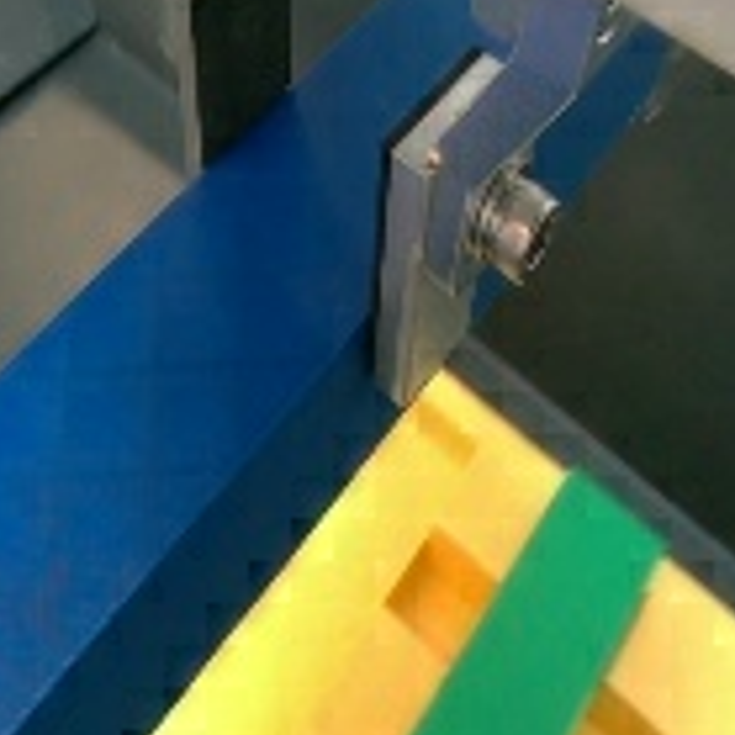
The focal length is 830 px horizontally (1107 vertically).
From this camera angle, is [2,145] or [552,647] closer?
[552,647]

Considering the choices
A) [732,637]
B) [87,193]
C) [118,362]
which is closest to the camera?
[118,362]

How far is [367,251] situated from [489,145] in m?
0.03

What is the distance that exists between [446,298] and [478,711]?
144mm

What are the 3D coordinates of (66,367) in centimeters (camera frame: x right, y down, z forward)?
(-5.0, 0.0, 13.4)

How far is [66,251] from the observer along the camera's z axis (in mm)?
427

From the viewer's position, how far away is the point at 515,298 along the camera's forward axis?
0.39m

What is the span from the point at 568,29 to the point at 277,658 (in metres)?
0.21

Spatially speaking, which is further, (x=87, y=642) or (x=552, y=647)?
(x=552, y=647)

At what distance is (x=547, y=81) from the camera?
124mm

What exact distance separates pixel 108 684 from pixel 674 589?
0.24 m

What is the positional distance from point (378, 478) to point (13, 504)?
8.47 inches

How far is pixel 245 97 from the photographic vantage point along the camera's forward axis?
157 millimetres

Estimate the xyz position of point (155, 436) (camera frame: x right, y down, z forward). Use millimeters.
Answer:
(-34, 8, 129)

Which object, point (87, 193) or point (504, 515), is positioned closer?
point (504, 515)

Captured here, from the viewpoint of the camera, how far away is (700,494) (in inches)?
14.70

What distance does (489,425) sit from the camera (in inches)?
13.14

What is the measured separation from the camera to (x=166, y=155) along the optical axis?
466 mm

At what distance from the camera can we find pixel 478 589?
31.1 cm

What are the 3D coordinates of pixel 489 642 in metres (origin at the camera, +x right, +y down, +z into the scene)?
(0.038, 0.065, 0.263)

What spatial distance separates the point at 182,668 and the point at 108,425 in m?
0.03

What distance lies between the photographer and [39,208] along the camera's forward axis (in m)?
0.44

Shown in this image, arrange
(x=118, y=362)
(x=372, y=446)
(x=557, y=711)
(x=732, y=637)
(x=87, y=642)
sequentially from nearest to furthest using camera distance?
(x=87, y=642)
(x=118, y=362)
(x=372, y=446)
(x=557, y=711)
(x=732, y=637)
